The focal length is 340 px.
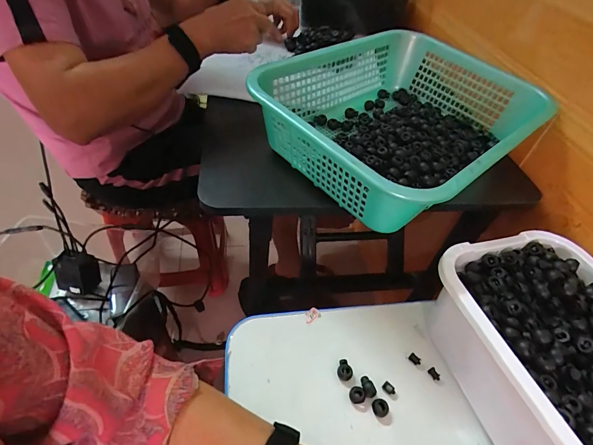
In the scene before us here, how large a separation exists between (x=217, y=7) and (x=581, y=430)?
2.217ft

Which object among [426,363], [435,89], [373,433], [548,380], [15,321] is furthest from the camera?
[435,89]

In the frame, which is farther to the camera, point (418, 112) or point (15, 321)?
point (418, 112)

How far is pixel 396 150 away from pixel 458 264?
0.604ft

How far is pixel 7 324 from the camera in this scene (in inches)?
8.58

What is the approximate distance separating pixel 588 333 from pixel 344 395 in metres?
0.254

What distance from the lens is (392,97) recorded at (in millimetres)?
623

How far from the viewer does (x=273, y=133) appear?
45.9cm

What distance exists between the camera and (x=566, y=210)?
490mm

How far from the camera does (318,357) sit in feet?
1.338

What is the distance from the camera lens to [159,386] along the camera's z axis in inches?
11.40

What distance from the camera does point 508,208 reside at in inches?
19.78

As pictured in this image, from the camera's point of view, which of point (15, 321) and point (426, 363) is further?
point (426, 363)

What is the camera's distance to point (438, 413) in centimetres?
37.7

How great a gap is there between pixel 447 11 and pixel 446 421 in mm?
885

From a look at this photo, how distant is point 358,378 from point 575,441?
193 mm

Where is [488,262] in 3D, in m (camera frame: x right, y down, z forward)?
(0.223, 0.046, 0.393)

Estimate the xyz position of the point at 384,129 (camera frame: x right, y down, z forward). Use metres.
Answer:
(0.138, -0.146, 0.528)

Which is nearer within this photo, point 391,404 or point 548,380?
point 548,380

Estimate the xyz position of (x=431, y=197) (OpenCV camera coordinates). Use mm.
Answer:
(132, -24, 331)

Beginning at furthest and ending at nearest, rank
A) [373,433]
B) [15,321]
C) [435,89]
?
[435,89] > [373,433] > [15,321]

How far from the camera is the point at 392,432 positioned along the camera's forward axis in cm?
35.9

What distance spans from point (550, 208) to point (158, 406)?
574 millimetres
